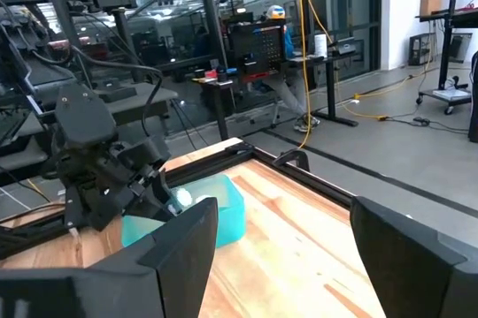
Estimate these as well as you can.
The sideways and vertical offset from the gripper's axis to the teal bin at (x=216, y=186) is 9.1 centimeters left and 17.0 centimeters down.
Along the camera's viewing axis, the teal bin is 51.1 centimeters out.
